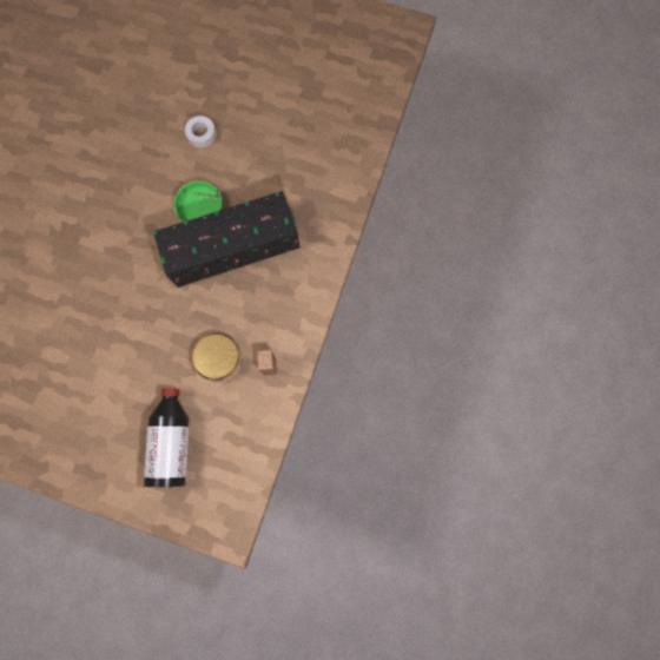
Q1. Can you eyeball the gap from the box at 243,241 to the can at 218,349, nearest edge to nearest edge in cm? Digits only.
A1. 11.1

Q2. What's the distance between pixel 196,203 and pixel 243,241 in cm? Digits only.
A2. 16.7

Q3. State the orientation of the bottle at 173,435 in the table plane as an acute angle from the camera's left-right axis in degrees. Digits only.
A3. 90

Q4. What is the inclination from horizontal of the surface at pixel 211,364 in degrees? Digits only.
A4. 0

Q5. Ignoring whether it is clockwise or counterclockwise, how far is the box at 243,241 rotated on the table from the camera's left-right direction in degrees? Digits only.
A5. 19

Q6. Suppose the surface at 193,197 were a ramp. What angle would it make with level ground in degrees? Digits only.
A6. 1

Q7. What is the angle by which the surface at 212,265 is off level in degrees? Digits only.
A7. 89

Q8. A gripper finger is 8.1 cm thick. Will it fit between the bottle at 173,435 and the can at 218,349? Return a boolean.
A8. False

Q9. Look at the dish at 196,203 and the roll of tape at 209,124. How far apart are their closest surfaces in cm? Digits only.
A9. 8.4

